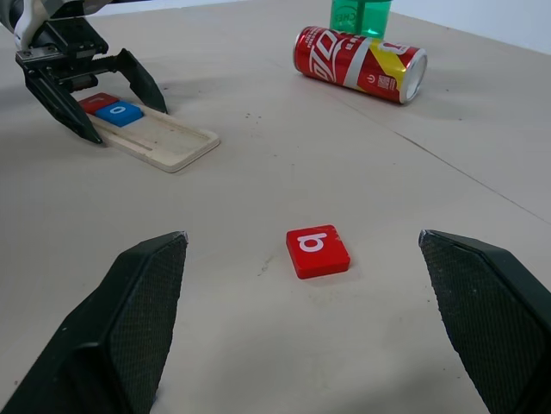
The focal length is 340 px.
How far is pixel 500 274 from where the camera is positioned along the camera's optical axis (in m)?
0.068

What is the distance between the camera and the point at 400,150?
284 mm

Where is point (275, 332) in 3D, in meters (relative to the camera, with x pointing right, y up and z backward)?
(0.002, -0.060, -0.161)

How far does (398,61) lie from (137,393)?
0.357 m

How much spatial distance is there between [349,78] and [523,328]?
34.8 centimetres

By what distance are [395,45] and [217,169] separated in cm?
23.2

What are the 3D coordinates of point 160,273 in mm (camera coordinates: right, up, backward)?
(-26, -16, -79)

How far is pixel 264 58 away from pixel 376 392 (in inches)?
17.12

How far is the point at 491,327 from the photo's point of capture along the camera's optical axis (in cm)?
6.9

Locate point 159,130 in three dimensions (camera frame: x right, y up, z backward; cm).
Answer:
(-10.1, 6.9, -30.7)

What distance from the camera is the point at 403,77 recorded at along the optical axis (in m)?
0.333

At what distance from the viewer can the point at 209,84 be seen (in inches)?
15.37

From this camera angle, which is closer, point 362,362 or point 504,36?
point 362,362

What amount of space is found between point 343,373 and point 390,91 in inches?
11.42

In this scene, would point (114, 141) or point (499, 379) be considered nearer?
point (499, 379)

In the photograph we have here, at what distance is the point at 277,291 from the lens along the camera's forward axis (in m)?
0.179

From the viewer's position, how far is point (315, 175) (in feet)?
0.843

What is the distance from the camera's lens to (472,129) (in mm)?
310

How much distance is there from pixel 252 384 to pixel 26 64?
29.1 cm

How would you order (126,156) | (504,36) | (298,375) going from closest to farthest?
(298,375) < (126,156) < (504,36)

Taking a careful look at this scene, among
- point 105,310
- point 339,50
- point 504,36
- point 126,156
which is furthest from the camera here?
point 504,36

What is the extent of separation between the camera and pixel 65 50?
0.278 m

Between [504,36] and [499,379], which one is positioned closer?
[499,379]
